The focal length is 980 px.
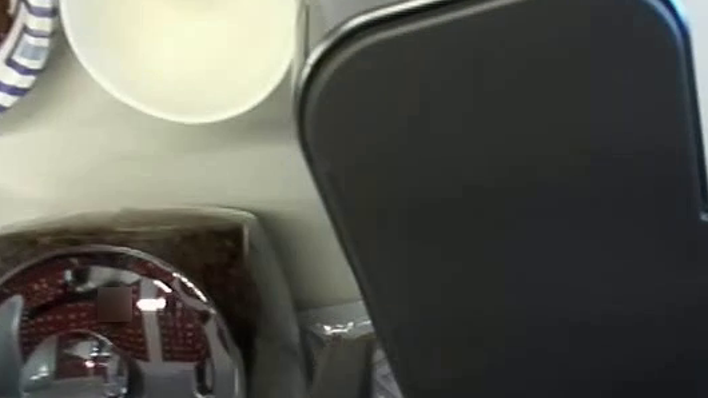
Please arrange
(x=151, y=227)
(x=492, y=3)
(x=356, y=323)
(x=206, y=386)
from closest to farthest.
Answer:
(x=492, y=3)
(x=206, y=386)
(x=151, y=227)
(x=356, y=323)

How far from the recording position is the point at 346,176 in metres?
0.318

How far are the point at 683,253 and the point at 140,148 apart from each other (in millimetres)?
312

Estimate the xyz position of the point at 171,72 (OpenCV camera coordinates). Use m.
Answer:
(-0.076, -0.053, 0.431)

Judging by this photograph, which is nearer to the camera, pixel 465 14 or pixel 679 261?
pixel 465 14

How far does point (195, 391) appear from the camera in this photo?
44.3cm

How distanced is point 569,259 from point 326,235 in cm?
25.3

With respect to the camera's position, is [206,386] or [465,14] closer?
[465,14]

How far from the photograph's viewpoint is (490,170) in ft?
1.037

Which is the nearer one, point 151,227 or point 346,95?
point 346,95

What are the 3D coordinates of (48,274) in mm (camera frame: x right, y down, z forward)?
(-134, 34, 447)

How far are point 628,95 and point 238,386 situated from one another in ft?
0.766

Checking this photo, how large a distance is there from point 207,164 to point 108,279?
0.391 feet

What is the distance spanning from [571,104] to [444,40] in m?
0.046

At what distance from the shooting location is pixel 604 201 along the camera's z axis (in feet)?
1.062

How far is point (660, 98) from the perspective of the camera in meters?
0.300

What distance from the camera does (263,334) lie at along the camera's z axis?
0.488 metres

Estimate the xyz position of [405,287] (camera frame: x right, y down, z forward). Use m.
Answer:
(0.019, 0.032, 0.346)

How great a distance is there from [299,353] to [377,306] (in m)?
0.189

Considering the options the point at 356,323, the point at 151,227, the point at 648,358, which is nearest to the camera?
the point at 648,358

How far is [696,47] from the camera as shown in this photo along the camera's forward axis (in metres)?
0.520

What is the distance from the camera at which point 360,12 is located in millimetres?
285

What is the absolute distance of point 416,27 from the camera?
0.932 feet
